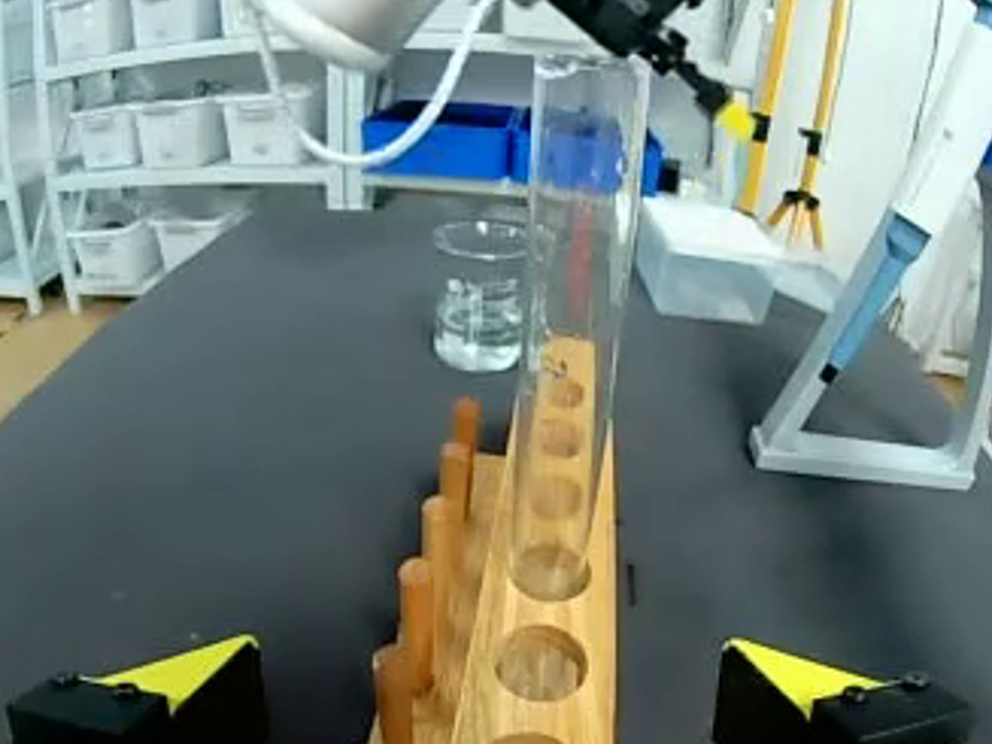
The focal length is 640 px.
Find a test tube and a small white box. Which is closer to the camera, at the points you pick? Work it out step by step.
Test tube: at (587, 126), depth ≈ 9.8 cm
Small white box: at (183, 132), depth ≈ 169.4 cm
Comparison: 9.8 < 169.4
Closer to the camera: test tube
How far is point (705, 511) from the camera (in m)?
0.316
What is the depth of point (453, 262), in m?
0.375
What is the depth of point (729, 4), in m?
1.653
